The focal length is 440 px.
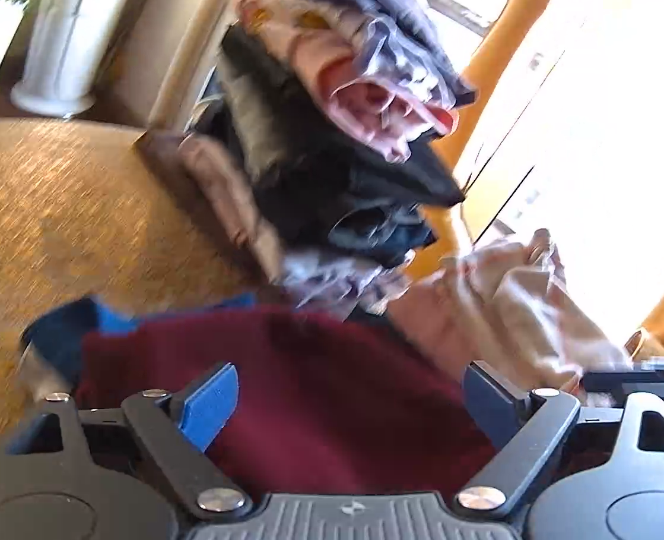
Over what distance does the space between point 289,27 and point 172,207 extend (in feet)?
0.86

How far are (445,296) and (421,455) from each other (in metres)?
0.15

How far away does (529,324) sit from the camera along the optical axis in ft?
1.15

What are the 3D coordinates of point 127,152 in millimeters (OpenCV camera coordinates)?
(-281, -159, 547)

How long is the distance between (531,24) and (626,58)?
13.97 inches

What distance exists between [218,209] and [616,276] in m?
0.99

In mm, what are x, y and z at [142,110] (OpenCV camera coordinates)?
(-743, -612, 1537)

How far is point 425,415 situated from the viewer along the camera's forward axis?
27.7cm

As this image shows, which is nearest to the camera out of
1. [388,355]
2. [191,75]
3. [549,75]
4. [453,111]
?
[388,355]

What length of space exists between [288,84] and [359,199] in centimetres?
12.2

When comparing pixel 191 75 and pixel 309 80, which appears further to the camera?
pixel 191 75

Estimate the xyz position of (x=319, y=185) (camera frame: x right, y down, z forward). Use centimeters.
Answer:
(-1.1, -7.5, 38.8)

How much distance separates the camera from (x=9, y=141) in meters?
0.42

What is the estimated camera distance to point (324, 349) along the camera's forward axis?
0.991 ft

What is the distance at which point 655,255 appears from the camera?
0.91 m

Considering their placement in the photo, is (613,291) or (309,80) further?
(613,291)

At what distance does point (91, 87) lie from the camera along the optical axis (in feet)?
4.93

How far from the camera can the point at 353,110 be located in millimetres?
362

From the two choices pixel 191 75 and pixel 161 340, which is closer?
pixel 161 340

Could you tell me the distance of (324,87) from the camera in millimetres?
329

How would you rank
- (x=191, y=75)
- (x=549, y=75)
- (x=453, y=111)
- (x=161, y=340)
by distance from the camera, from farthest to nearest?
1. (x=191, y=75)
2. (x=549, y=75)
3. (x=453, y=111)
4. (x=161, y=340)

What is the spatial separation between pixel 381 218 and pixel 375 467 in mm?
253

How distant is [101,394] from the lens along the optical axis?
8.66 inches
